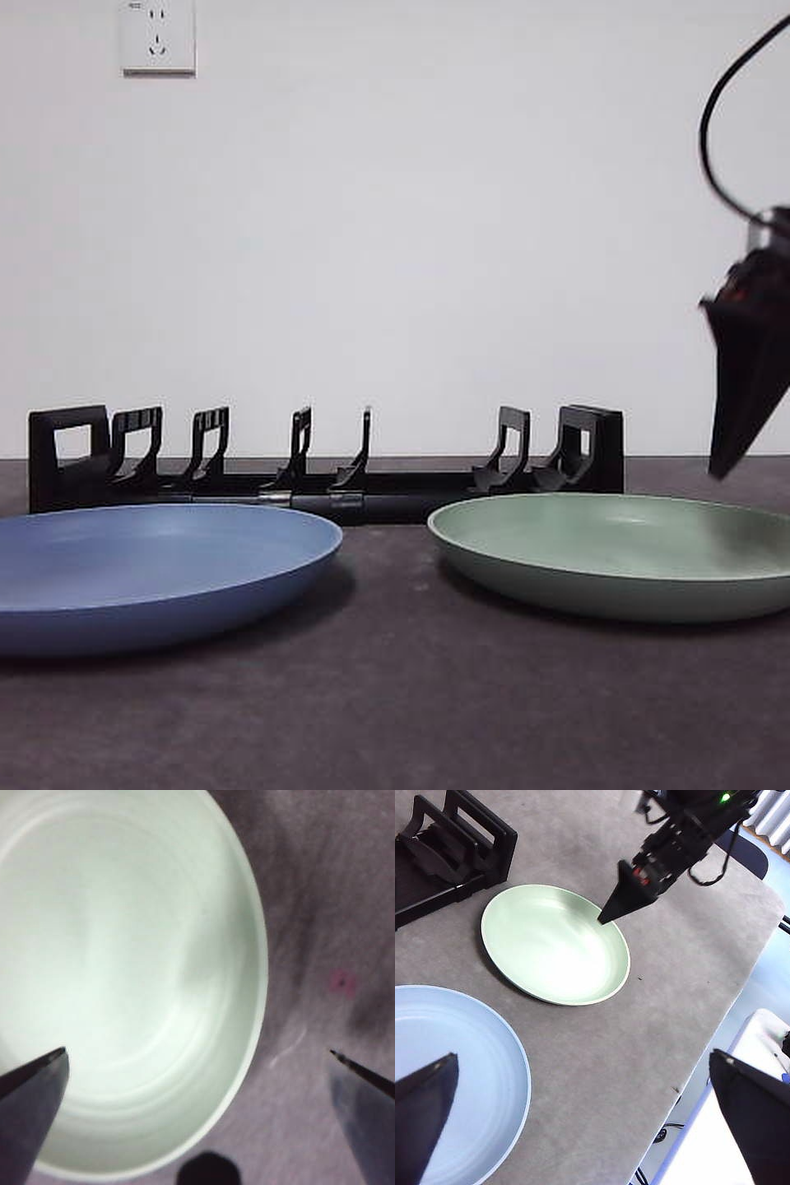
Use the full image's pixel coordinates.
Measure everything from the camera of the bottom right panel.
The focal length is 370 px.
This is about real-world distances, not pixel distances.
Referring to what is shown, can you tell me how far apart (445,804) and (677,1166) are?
53.5 centimetres

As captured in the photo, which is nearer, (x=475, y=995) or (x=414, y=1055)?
(x=414, y=1055)

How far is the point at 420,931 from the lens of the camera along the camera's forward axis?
1.424ft

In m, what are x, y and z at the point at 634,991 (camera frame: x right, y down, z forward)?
(0.057, 0.006, 0.510)

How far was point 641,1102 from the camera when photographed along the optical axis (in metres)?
0.417

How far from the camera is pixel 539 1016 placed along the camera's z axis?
16.98 inches

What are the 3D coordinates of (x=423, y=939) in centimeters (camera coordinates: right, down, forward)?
(-19.5, -5.5, 43.0)

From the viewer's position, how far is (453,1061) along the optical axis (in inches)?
4.92

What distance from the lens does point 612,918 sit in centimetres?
49.4

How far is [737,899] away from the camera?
0.765 meters

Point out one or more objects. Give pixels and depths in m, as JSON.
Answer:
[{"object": "blue plate", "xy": [415, 1062], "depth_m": 0.344}, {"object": "green plate", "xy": [555, 941], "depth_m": 0.504}, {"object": "rack", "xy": [398, 856], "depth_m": 0.476}]

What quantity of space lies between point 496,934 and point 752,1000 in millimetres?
1611

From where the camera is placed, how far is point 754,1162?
4.21 inches

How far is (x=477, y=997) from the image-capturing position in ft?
1.358

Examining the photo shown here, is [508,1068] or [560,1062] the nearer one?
[508,1068]

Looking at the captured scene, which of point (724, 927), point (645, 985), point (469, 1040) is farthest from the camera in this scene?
point (724, 927)

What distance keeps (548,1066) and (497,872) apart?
28.2 cm

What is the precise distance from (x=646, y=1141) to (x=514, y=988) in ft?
0.732
